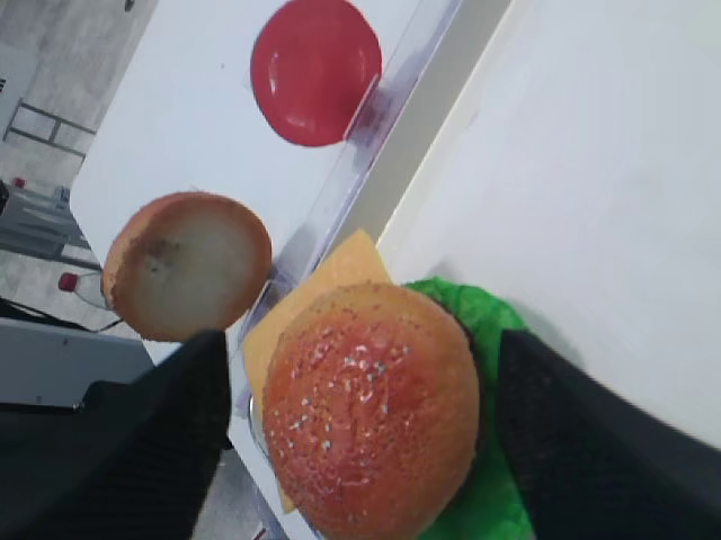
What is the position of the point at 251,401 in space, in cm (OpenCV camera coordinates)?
(-6.4, 8.5, 31.4)

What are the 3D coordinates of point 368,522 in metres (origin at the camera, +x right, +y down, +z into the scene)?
(0.002, 0.090, 0.185)

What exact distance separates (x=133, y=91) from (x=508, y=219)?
19.58 inches

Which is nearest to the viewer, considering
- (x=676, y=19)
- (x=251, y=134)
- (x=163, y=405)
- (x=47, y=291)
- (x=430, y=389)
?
(x=163, y=405)

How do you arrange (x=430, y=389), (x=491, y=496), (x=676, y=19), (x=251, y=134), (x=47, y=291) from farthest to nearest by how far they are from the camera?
(x=47, y=291), (x=251, y=134), (x=676, y=19), (x=491, y=496), (x=430, y=389)

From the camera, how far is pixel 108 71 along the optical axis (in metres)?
3.330

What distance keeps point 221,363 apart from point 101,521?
0.050 metres

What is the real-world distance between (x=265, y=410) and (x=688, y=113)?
0.669 feet

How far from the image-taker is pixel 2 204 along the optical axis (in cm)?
106.7

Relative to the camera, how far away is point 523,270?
249mm

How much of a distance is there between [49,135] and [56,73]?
1.192m

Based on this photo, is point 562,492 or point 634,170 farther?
point 634,170

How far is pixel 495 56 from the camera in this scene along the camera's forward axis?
291 millimetres

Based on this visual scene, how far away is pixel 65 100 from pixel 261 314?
13.086 feet

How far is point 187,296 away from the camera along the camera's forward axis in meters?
0.324

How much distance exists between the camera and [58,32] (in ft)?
13.699

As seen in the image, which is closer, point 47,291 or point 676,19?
point 676,19

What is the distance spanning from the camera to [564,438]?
8.6cm

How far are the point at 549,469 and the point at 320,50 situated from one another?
258 millimetres

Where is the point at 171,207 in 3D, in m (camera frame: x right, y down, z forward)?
(-0.105, -0.025, 0.301)

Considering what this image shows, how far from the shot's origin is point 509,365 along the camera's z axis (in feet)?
0.361

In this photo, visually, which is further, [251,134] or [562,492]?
[251,134]

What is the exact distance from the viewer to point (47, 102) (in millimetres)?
3927
